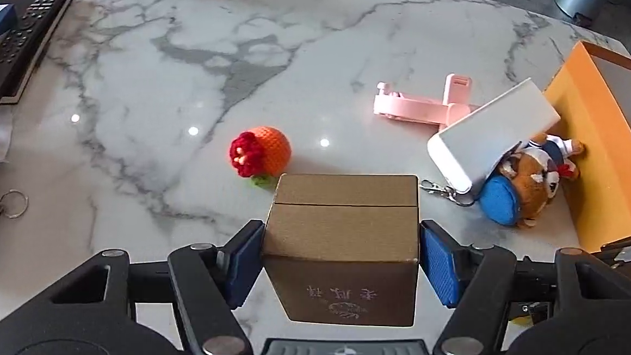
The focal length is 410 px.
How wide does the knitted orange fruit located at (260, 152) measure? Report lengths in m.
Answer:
Roughly 0.050 m.
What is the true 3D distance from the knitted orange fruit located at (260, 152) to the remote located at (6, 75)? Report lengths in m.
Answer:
Close to 0.294 m.
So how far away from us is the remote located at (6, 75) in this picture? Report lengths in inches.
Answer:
About 12.3 in.
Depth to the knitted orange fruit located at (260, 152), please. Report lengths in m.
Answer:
It's 0.310 m away.
